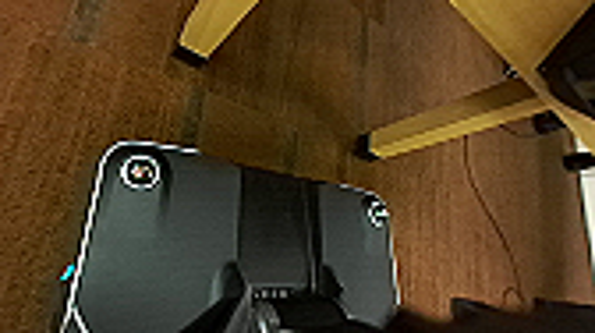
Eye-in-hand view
How far does the camera sit from the point at column 547, row 196? Tell me briefly.
Around 2.25 m.
What depth does the camera see the point at column 533, row 267 at? Tell me briefly.
Looks like 1.94 m.
What's the straight distance from the floor near column 108, row 83 over to the point at column 12, row 61? Tell me briefly.
Around 0.17 m, point to point.
